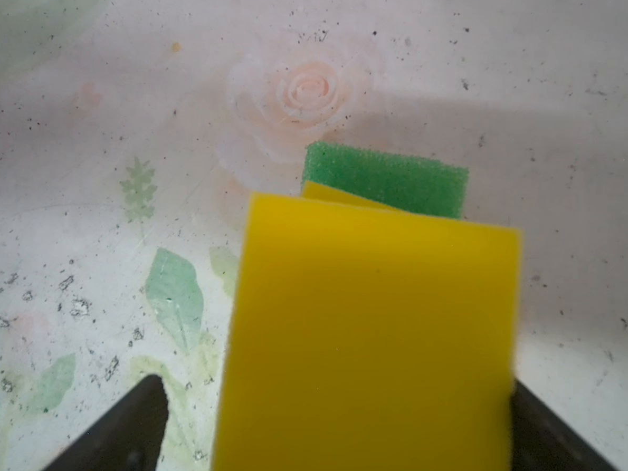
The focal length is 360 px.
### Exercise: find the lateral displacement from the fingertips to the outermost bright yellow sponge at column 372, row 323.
Just about 1.2 cm right.

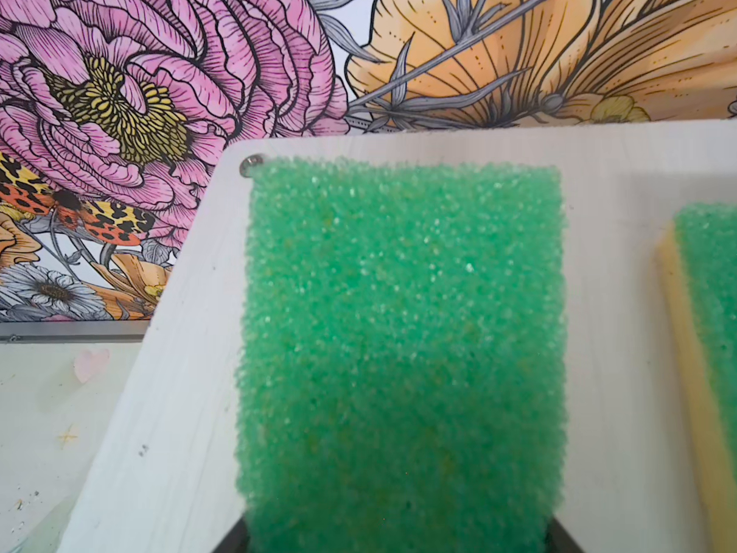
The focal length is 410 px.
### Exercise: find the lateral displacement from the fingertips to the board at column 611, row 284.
Just about 7.5 cm right.

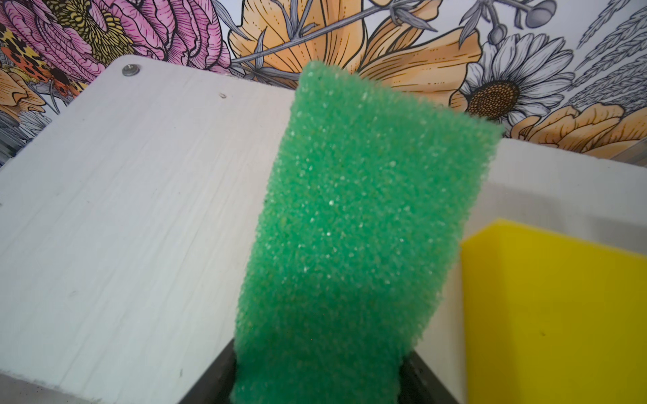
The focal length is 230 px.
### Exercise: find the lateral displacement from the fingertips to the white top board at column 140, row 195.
Just about 10.3 cm left.

